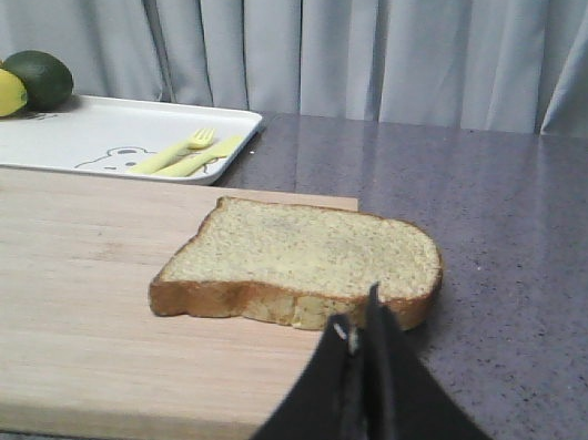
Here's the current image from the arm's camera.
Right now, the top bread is 0.174 metres from the gripper tips.
